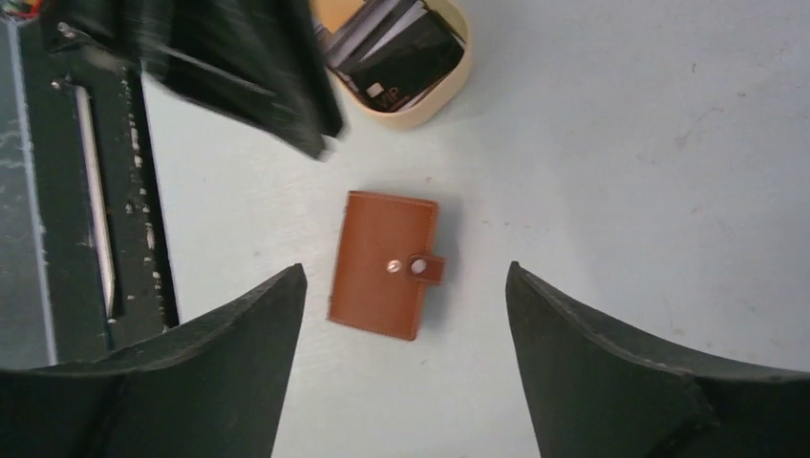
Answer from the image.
sideways move to the card holder seen at (389, 267) (mm; count right as positive):
-12
the card holder seen at (389, 267) ahead of fingertips along the tool axis (mm):
88
